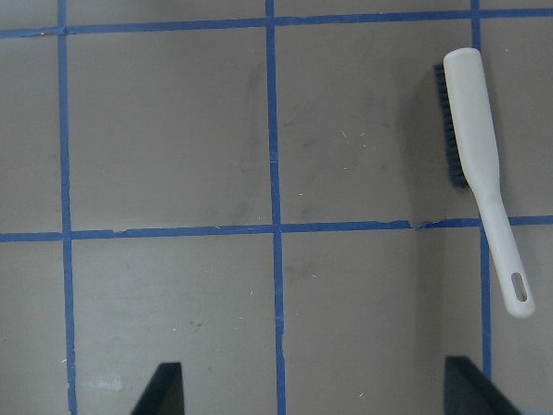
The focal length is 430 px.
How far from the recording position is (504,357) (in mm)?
488

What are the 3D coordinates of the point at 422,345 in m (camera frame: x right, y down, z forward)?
(0.167, 0.158, 0.490)

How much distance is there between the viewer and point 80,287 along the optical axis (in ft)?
1.634

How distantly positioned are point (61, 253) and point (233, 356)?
231 mm

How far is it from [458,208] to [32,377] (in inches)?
20.88

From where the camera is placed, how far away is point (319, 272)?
0.493m

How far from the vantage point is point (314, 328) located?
49.2 cm

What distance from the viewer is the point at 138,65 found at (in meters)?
0.499

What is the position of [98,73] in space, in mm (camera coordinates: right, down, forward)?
(-205, -154, 499)

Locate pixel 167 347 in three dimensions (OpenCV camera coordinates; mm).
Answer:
(-126, 162, 495)

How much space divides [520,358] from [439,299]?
11.5 cm

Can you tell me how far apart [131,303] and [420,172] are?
36.5 cm

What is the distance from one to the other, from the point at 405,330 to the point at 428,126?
23.4cm

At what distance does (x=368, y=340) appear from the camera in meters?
0.491

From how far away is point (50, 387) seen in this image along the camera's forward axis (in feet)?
1.633

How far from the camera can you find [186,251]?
496mm

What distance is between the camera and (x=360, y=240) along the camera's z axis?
492mm

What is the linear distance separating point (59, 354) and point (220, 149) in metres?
0.303
